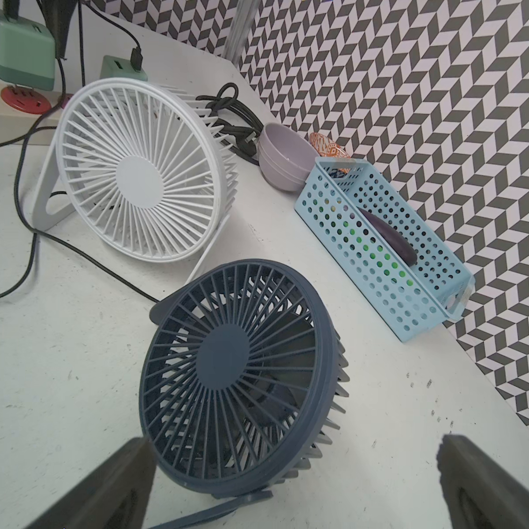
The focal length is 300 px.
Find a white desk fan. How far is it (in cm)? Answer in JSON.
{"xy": [139, 158], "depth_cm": 22.2}
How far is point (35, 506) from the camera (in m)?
0.164
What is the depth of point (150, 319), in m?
0.261
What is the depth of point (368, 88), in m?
0.569
